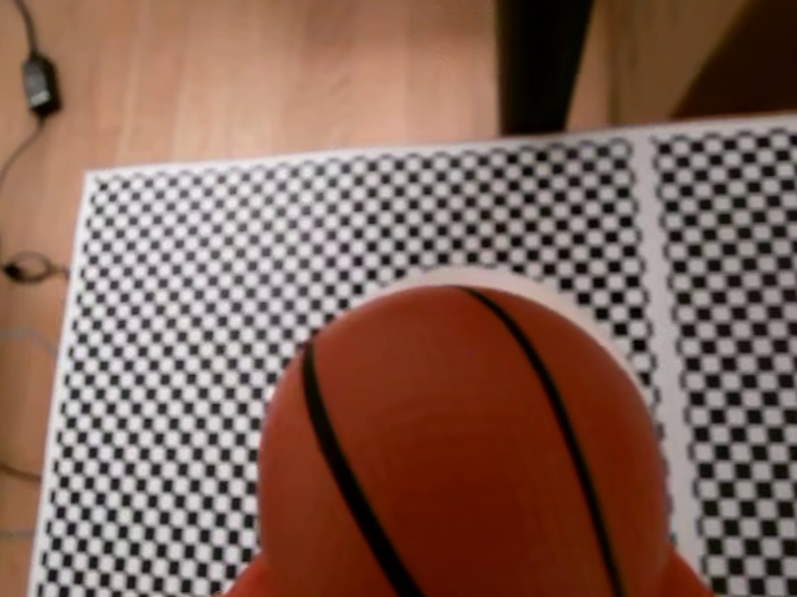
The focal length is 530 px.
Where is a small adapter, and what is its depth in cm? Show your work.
Location: (40, 91)
Edges: (35, 51), (45, 117)
Size in pixels = sqrt((45 - 35)^2 + (117 - 51)^2) = 67 px
True size ≈ 13.5 cm
Distance = focal length * true size / size in pixels = 530 * 13.5 / 67 = 106.8 cm
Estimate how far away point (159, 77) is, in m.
1.004
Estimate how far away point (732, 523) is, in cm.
20.2
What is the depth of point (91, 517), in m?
0.241
